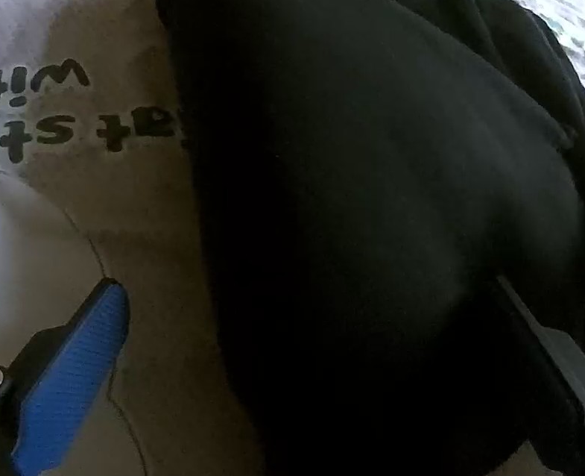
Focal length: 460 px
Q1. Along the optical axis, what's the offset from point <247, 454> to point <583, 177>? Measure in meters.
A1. Around 0.023 m, I think.

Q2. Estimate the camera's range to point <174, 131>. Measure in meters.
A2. The camera is 0.178 m from point <174, 131>.

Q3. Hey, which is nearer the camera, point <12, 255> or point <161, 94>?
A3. Should be point <12, 255>.

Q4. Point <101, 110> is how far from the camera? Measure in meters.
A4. 0.173 m.

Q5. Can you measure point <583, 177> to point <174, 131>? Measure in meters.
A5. Looks like 0.167 m.

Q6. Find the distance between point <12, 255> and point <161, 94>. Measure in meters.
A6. 0.092 m or so.

